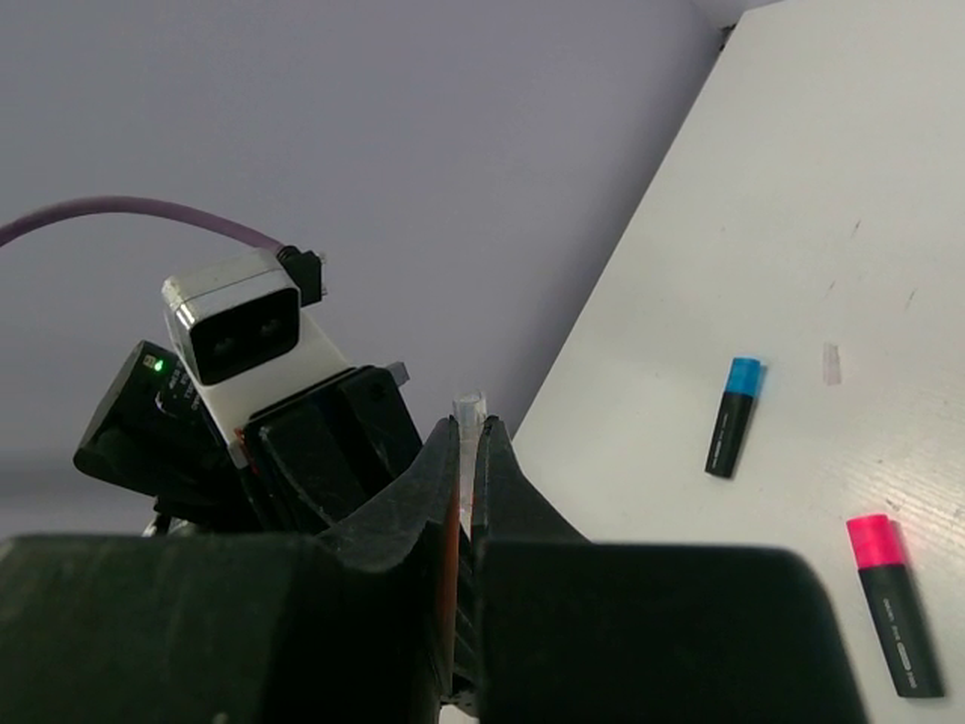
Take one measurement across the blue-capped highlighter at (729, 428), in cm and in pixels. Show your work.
Actual size ≈ 10.5 cm
Endpoints: (716, 476), (750, 358)
Size in pixels = √((750 - 716)² + (476 - 358)²) = 123 px
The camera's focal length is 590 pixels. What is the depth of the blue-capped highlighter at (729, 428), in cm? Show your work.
Distance from the camera = focal length × actual size / size in pixels = 590 × 10.5 / 123 = 50.4 cm
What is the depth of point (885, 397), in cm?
42.0
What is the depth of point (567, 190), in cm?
76.2
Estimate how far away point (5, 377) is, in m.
0.562
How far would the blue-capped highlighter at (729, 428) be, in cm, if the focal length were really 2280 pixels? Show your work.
Distance from the camera = focal length × actual size / size in pixels = 2280 × 10.5 / 123 = 194.6 cm
